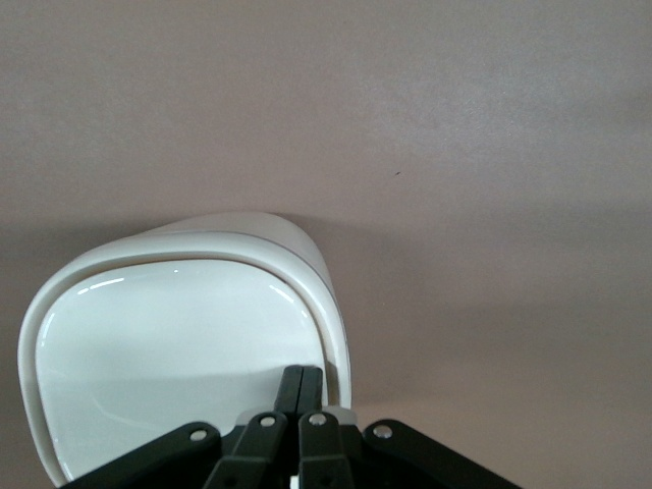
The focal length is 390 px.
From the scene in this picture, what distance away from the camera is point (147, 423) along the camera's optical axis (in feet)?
0.52

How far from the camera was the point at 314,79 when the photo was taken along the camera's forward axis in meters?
0.25

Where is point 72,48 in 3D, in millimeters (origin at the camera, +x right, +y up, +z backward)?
(-159, 122, -240)

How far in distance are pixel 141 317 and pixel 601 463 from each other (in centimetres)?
37.1

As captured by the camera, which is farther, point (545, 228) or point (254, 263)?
point (545, 228)

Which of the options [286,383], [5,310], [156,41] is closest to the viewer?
[286,383]

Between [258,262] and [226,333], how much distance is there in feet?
0.10

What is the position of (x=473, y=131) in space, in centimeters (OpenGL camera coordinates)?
(9.4, 7.5, -25.9)

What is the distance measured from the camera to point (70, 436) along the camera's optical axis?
0.524 feet

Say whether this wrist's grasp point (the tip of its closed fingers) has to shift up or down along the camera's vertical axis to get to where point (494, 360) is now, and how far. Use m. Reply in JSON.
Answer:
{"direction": "down", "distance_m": 0.034}

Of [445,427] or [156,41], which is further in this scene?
[445,427]

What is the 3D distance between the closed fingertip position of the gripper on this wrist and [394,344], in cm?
14.7

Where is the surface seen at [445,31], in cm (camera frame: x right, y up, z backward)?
(7.2, 13.4, -24.4)

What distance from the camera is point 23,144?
9.87 inches

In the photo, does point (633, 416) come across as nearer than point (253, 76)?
No

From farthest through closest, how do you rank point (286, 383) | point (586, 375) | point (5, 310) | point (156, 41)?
point (586, 375), point (5, 310), point (156, 41), point (286, 383)

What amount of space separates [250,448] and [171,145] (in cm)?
21.4

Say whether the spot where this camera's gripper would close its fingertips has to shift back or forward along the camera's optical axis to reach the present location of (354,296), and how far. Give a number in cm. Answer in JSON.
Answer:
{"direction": "forward", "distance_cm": 12.5}

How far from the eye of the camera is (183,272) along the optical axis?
0.466 feet

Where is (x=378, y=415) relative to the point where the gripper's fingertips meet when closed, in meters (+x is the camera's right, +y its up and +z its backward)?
(0.047, -0.078, -0.147)

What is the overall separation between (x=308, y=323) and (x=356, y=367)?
158 millimetres

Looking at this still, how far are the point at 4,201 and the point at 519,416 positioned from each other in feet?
1.32

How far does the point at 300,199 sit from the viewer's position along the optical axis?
0.27 metres

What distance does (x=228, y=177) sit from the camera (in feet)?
0.85

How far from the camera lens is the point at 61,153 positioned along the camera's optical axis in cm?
25.3

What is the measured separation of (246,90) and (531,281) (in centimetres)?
23.7

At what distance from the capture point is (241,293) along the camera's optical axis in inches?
5.70
